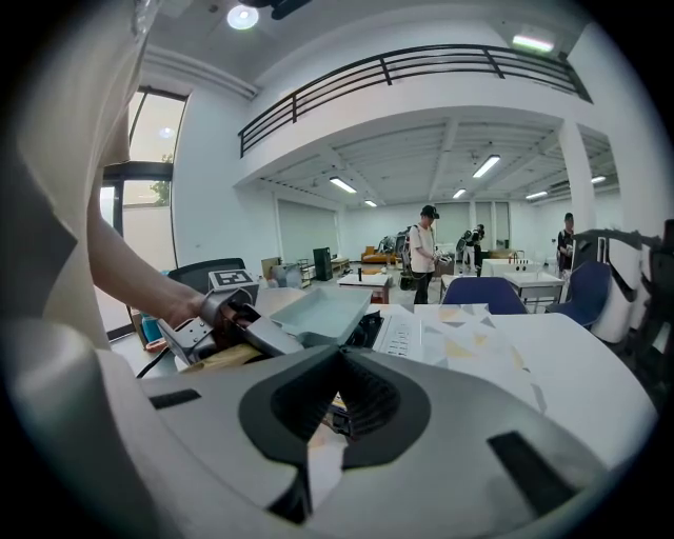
If you measured from the camera, would the surface at [382, 282] or the surface at [441, 335] be closer?
surface at [441, 335]
Is it the case that the surface at [195, 261] is closer to the camera than the pan seen at [316, 311]? Yes or no?
no
checking depth order, the surface at [381, 190] or the surface at [450, 364] nearer the camera?
surface at [450, 364]
